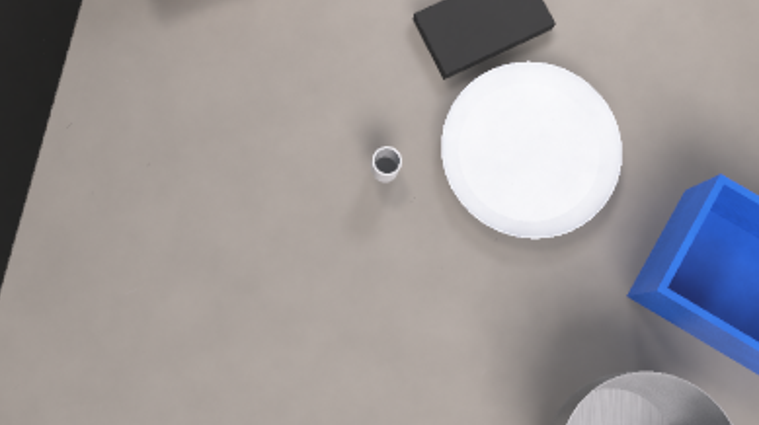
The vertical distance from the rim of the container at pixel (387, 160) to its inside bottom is 4.3 cm.
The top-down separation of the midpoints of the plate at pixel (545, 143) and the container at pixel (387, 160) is 16.4 cm.
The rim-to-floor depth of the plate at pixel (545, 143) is 1.5 cm.
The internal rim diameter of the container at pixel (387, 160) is 2.8 cm.
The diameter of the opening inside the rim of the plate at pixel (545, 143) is 19.8 cm.
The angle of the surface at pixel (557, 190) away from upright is 90°.
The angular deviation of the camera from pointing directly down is 8°.
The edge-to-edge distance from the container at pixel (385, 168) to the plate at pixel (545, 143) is 4.8 cm.
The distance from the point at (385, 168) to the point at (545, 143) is 18.3 cm.
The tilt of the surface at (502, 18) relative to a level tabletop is 0°.
